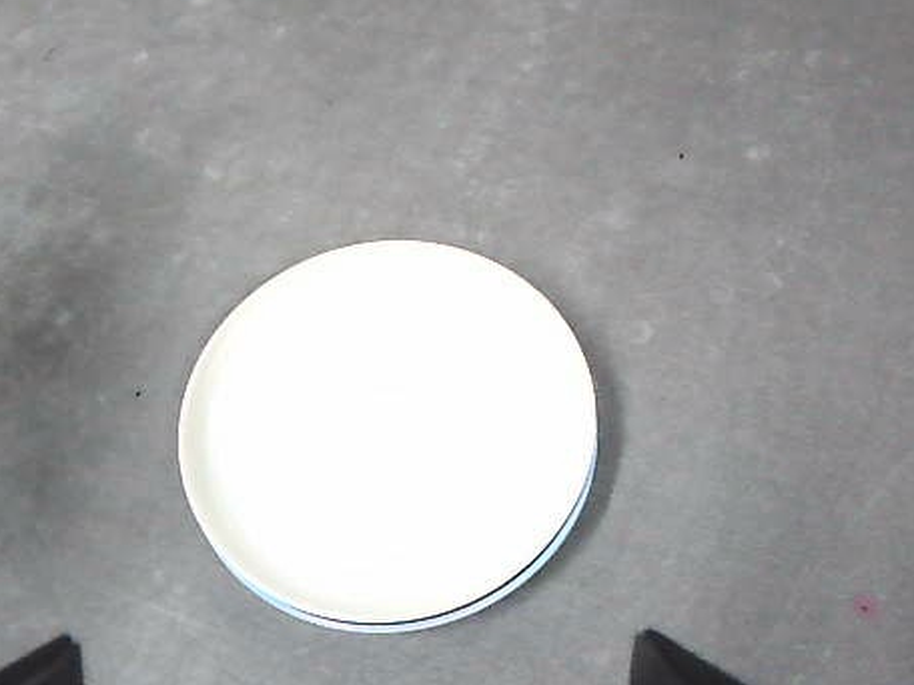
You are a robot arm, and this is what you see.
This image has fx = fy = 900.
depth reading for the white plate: 470mm
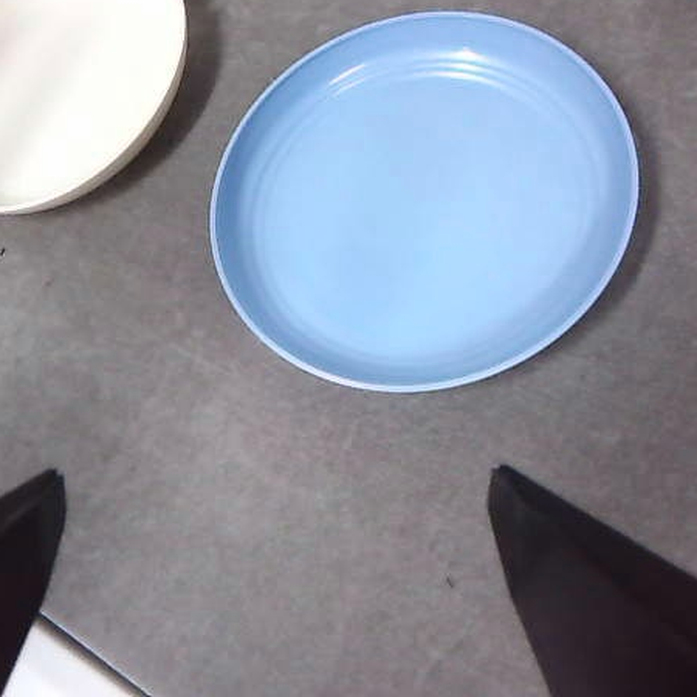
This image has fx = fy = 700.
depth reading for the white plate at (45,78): 458mm
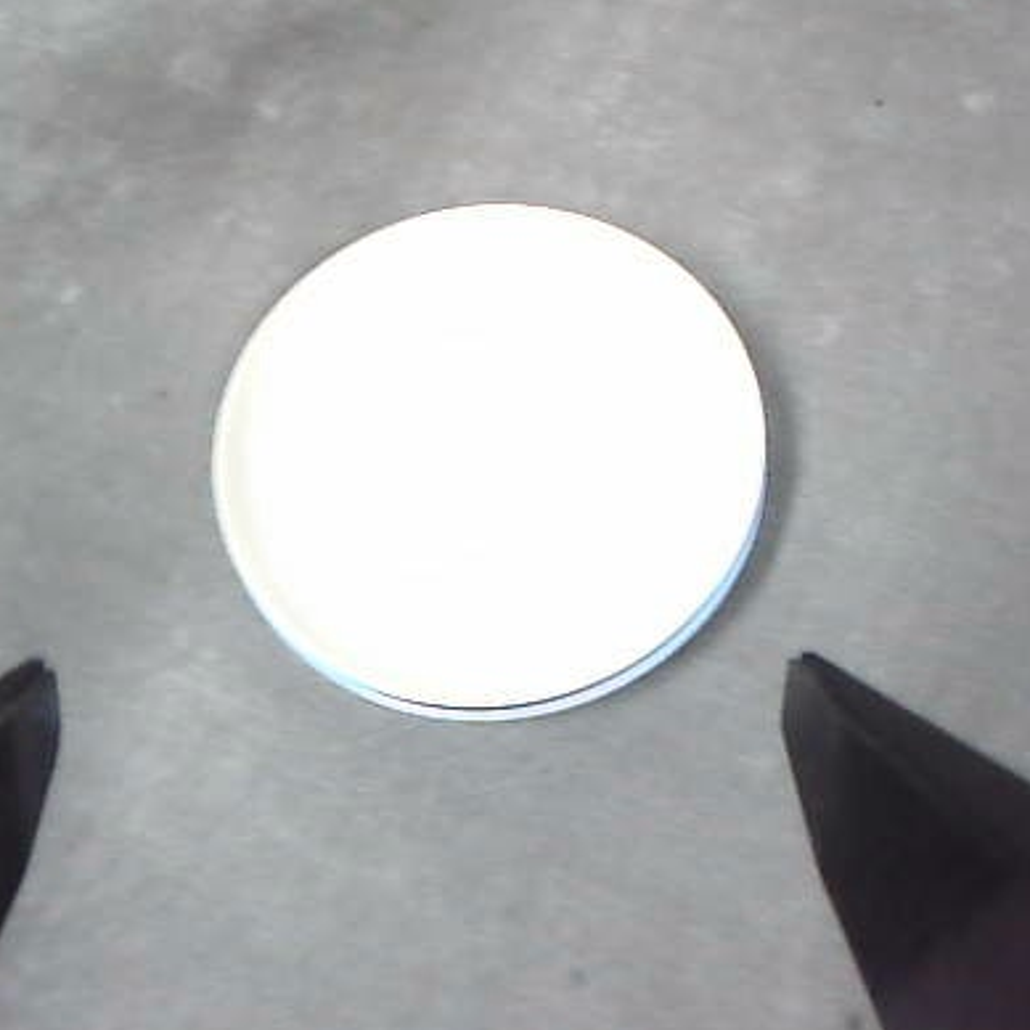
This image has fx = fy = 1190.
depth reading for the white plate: 471mm
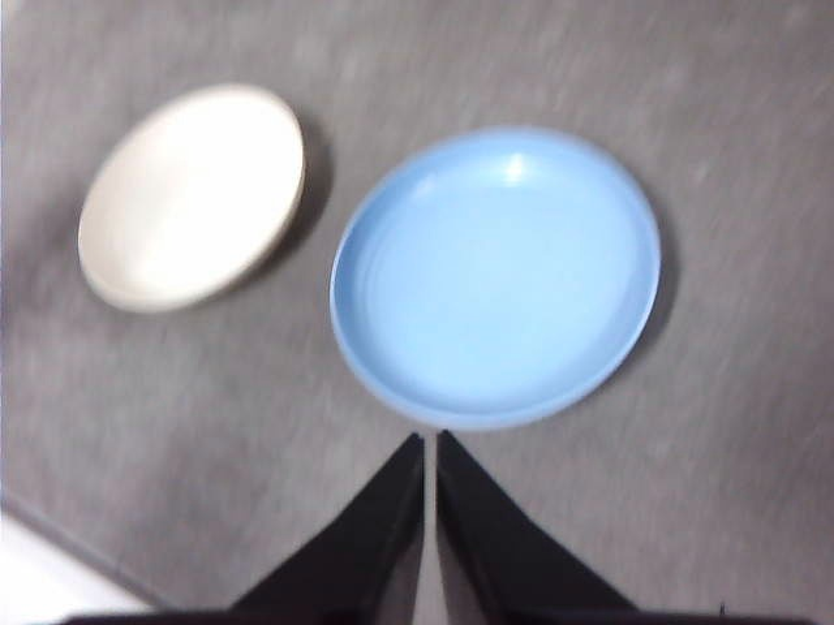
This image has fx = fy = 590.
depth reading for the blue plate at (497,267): 375mm
